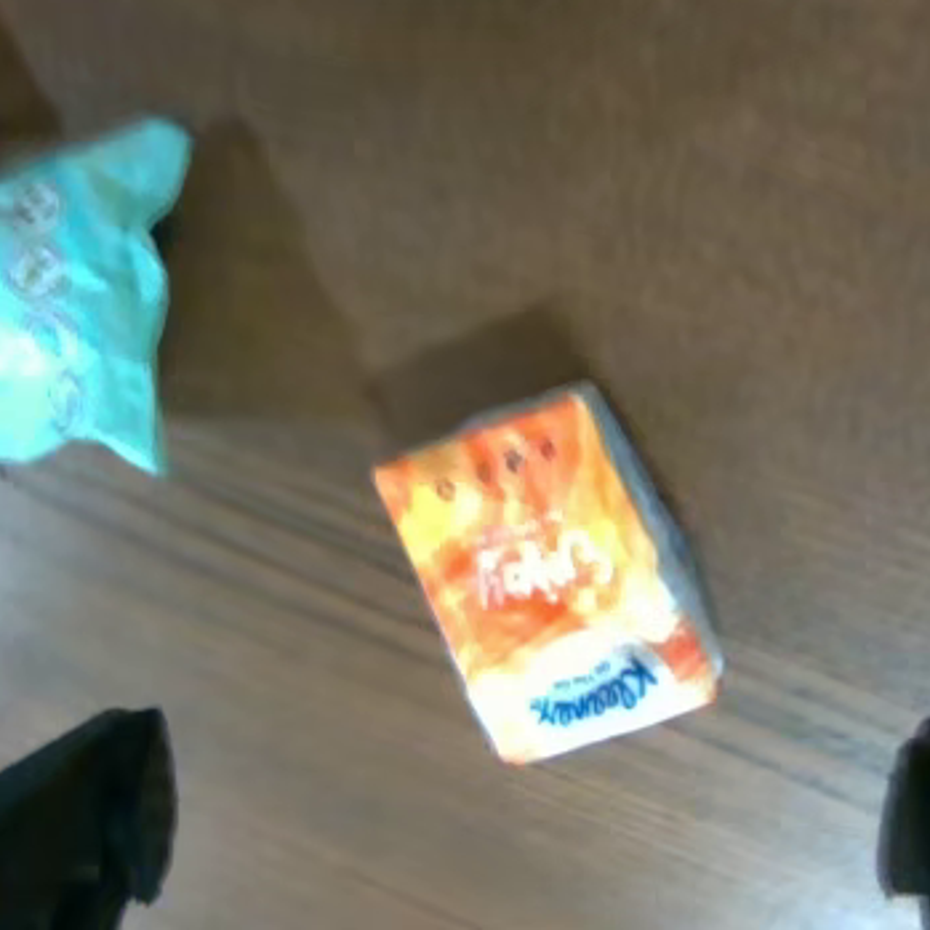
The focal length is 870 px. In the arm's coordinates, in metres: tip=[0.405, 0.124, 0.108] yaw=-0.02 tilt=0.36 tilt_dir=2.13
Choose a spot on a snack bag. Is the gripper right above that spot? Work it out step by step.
Snack bag: pixel (544, 547)
Where the gripper would land: (603, 564)
Error right in the picture ≈ -0.012 m
Error up in the picture ≈ 0.003 m
Picture right, in the arm's axes = (cos(yaw), sin(yaw)) = (cos(-0.02), sin(-0.02)) = (1.000, -0.020)
Picture up, in the arm's axes = (-sin(yaw), cos(yaw)) = (0.020, 1.000)
Move = error right · picture right + error up · picture up = -0.012 · (1.000, -0.020) + 0.003 · (0.020, 1.000) = (-0.012, 0.003) m
Target = tip + move = (0.405, 0.124) + (-0.012, 0.003) = (0.393, 0.127) m
Distance to move = √((-0.012)² + 0.003²) = 0.012 m
Lined up (within 0.02 m)? 0.012 < 0.02, so yes
